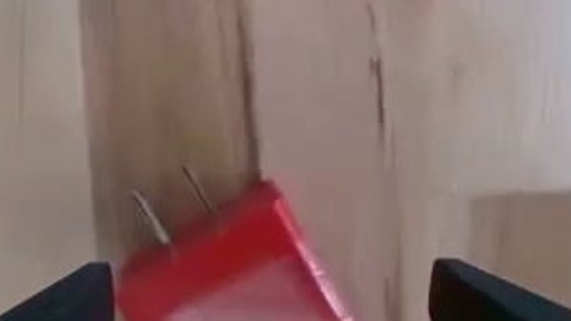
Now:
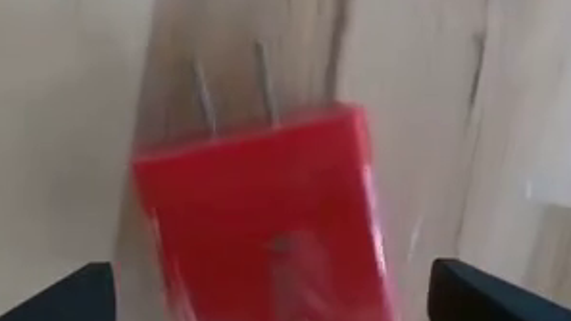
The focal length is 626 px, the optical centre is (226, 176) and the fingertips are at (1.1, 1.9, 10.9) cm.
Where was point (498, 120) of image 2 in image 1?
[410, 131]
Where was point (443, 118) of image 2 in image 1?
[358, 141]
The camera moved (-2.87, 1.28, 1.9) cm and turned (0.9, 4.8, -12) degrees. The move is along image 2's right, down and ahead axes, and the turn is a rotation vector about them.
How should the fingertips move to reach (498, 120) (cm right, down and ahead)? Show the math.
In image 1: (410, 131)
Lens distortion: small
Corrected for the turn = (410, 131) rotated by (-0.9, -4.8, 12) degrees = (359, 175)
Disparity in x = 359 − 498 = -139 px
Pixels from centre = 359 − 226 = 133 px
Depth = (focal length × move right − pixels from centre × move ahead) / disparity = (626 × (-2.87) − 133 × 1.9) / (-139) = (-1796.62 − 252.7) / (-139) = -2049.32 / (-139) = 14.7 cm
Right of the camera = (x − centre x) × depth / focal length = (498 − 226) × 14.7 / 626 = 6.4 cm
Down from the camera = (y − centre y) × depth / focal length = (120 − 176) × 14.7 / 626 = -1.3 cm
From the fingertips = (right, down, depth) − fingertips = (6.4, -1.3, 14.7) − (1.1, 1.9, 10.9) = (5.3, -3.2, 3.8) cm
Between the fingers? no
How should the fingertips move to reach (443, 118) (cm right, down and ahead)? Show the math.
In image 1: (358, 141)
Lens distortion: small
Corrected for the turn = (358, 141) rotated by (-0.9, -4.8, 12) degrees = (308, 174)
Disparity in x = 308 − 443 = -135 px
Pixels from centre = 308 − 226 = 82 px
Depth = (focal length × move right − pixels from centre × move ahead) / disparity = (626 × (-2.87) − 82 × 1.9) / (-135) = (-1796.62 − 155.8) / (-135) = -1952.42 / (-135) = 14.5 cm
Right of the camera = (x − centre x) × depth / focal length = (443 − 226) × 14.5 / 626 = 5.0 cm
Down from the camera = (y − centre y) × depth / focal length = (118 − 176) × 14.5 / 626 = -1.3 cm
From the fingertips = (right, down, depth) − fingertips = (5.0, -1.3, 14.5) − (1.1, 1.9, 10.9) = (3.9, -3.2, 3.6) cm
Between the fingers? no
